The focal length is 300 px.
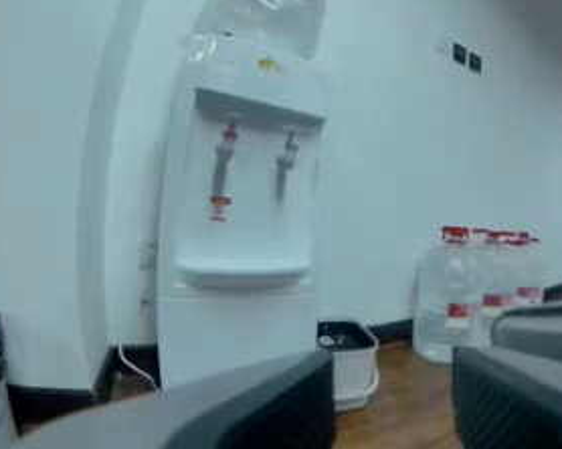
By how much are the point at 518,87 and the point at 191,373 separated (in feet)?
6.403

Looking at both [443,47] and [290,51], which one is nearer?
[290,51]

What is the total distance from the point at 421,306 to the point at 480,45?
1325 millimetres

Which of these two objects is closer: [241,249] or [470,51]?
[241,249]

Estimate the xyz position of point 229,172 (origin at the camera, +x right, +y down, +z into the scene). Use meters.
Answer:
(-0.091, -0.088, 0.536)

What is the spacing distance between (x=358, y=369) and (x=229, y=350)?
364 millimetres

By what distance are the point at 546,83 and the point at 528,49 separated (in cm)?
28.7

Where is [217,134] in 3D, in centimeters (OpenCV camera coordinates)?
(-11.1, -14.9, 51.2)

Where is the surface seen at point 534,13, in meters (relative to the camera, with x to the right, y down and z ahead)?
(1.621, -1.456, 1.280)

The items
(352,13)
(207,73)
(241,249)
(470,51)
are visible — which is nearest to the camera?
(207,73)

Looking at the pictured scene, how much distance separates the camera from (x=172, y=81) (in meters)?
0.822

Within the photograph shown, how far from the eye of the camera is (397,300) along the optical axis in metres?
1.124

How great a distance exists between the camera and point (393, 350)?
104.7 cm

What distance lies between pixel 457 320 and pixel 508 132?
1082mm

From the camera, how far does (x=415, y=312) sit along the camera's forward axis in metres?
1.076

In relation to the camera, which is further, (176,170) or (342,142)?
(342,142)

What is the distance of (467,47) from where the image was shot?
3.705ft

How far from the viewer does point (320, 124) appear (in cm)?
55.2

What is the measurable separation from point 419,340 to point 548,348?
1.090 meters

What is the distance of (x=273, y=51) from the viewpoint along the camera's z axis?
49.5 cm

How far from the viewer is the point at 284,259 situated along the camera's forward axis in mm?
576

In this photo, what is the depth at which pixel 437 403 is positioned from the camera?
718 millimetres

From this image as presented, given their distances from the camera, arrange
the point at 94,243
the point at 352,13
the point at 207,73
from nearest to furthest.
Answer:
the point at 207,73 → the point at 94,243 → the point at 352,13
